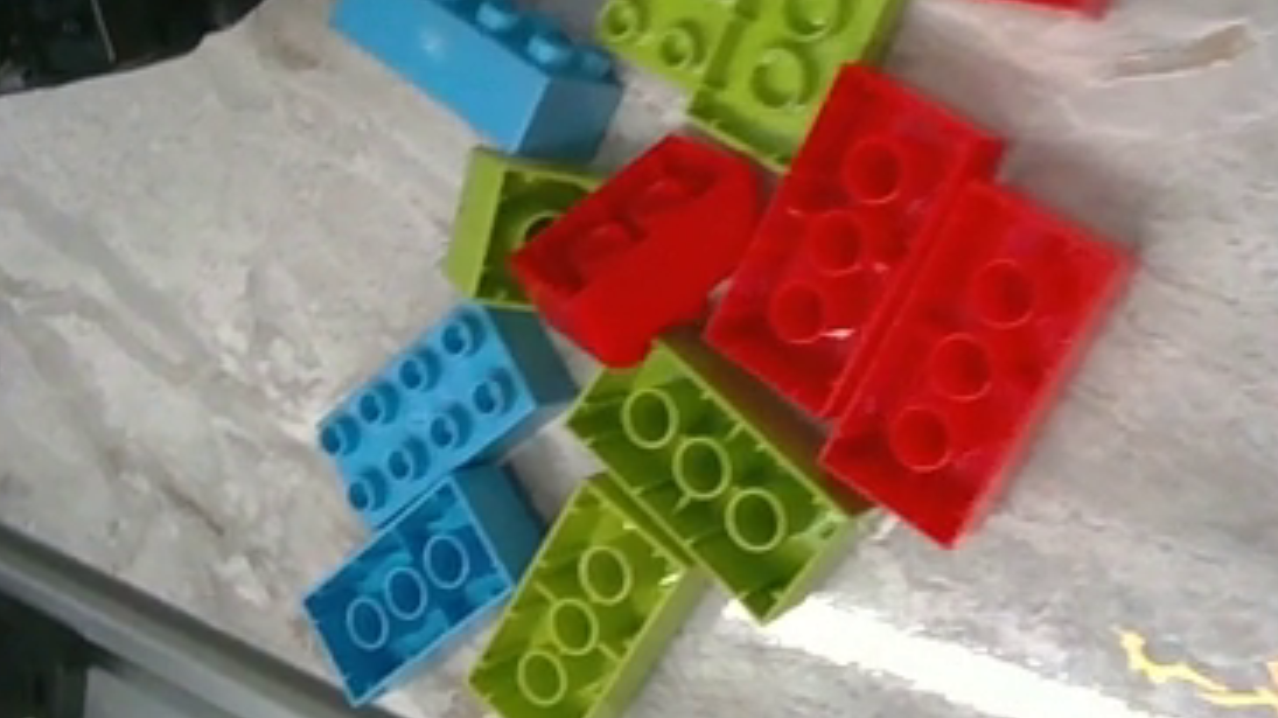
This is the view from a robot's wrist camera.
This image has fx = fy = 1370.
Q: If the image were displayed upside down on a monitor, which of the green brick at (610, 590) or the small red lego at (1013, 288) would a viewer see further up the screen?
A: the green brick
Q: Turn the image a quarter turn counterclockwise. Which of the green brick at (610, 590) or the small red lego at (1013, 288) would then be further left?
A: the small red lego
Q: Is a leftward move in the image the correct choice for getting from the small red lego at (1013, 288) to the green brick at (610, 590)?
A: yes
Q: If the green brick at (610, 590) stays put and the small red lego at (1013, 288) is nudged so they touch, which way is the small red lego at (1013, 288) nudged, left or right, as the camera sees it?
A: left
